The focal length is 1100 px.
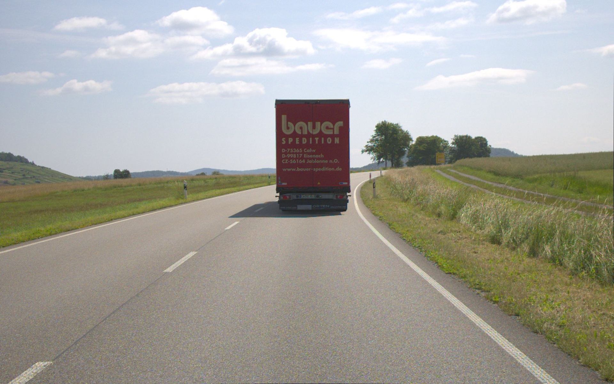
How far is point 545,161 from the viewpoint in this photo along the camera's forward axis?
74.5 m

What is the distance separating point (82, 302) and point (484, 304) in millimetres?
4645

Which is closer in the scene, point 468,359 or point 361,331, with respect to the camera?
point 468,359

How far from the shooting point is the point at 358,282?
15.0 m

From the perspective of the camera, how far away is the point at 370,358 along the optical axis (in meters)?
8.95

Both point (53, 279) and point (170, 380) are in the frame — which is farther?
point (53, 279)

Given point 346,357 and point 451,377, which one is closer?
point 451,377

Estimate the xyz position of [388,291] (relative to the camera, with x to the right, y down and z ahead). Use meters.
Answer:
(1.06, 1.31, 13.94)

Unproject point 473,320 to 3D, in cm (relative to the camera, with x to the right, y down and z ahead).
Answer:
(175, 136, 1140)

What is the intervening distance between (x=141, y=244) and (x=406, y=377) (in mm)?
14872

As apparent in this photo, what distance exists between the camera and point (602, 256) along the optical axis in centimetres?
1617

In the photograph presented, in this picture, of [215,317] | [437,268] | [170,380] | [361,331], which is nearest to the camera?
[170,380]

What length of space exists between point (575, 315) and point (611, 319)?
0.37m

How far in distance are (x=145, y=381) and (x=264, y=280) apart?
7.31 metres

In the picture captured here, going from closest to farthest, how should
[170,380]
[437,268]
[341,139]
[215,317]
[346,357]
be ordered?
[170,380] → [346,357] → [215,317] → [437,268] → [341,139]

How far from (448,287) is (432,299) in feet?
4.24

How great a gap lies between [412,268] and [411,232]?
385 inches

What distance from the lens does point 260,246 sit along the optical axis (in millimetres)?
21611

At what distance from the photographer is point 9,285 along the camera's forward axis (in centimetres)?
1463

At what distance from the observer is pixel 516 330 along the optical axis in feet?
34.9

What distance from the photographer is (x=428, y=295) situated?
1352cm

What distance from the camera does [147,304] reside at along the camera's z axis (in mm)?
12373

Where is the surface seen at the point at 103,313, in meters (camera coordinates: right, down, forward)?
(-2.12, 1.31, 11.51)
